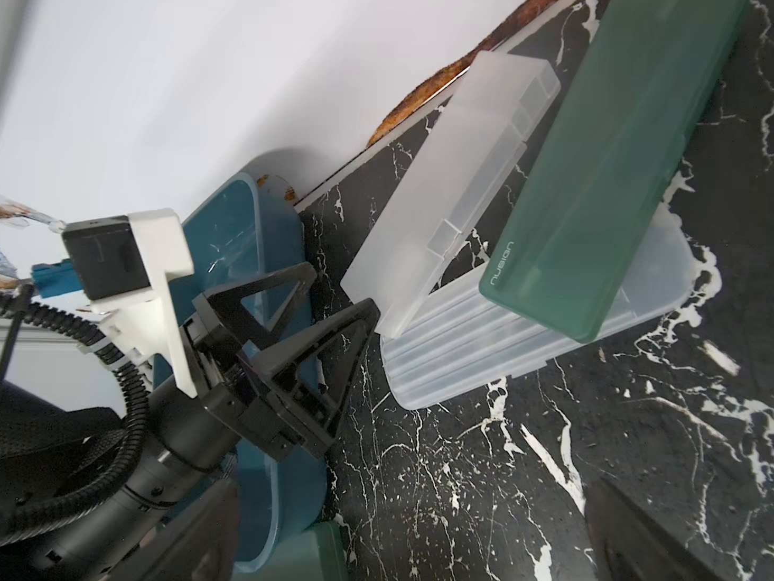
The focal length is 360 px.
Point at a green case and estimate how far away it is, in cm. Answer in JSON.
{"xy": [605, 165], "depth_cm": 19.4}
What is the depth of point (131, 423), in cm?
17.9
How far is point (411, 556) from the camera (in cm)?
28.5
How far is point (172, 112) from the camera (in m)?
0.331
